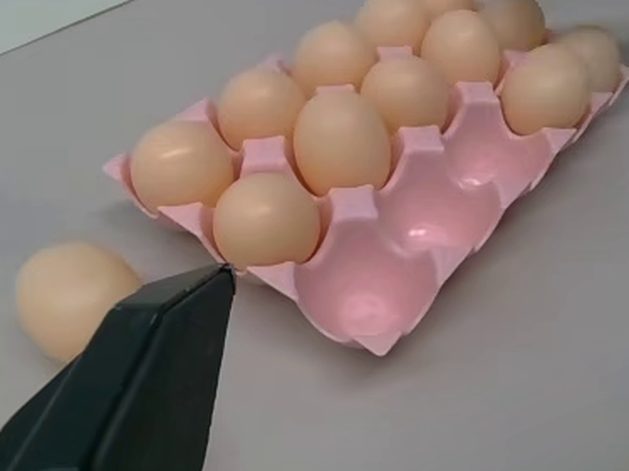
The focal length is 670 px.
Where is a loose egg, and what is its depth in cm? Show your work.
Position in the image: (72, 300)
Opposite edges: (27, 334), (105, 249)
Span in pixels = √((105 - 27)² + (334 - 249)²) = 115 px
Real span ≈ 3.5 cm
Depth = focal length · real span / span in pixels = 670 · 3.5 / 115 = 20.4 cm
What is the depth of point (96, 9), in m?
0.375
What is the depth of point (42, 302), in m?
0.203
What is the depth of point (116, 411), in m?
0.062
